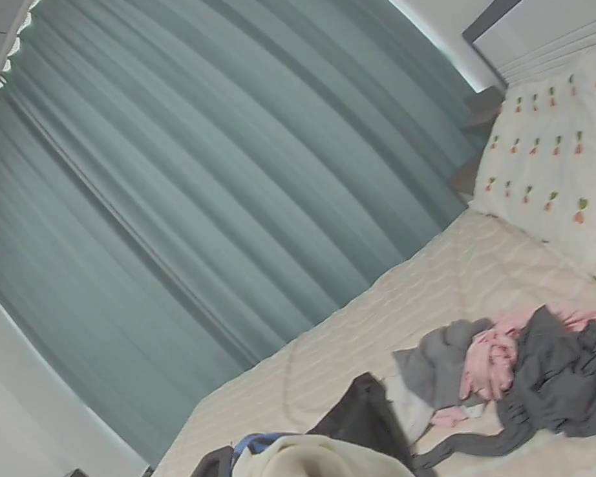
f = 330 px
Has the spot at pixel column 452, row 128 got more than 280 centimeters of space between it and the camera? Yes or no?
No.
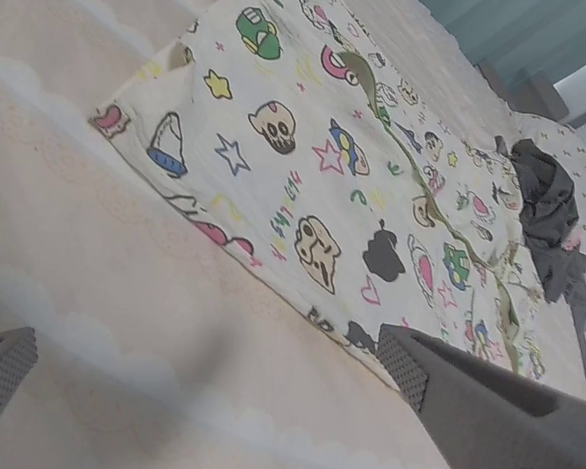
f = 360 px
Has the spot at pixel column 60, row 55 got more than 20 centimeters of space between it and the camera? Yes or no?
No.
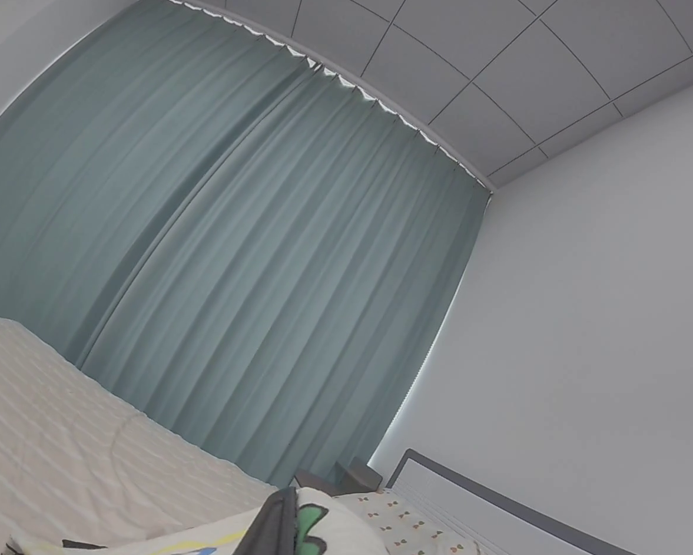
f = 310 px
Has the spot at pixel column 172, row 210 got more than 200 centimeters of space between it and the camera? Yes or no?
No.
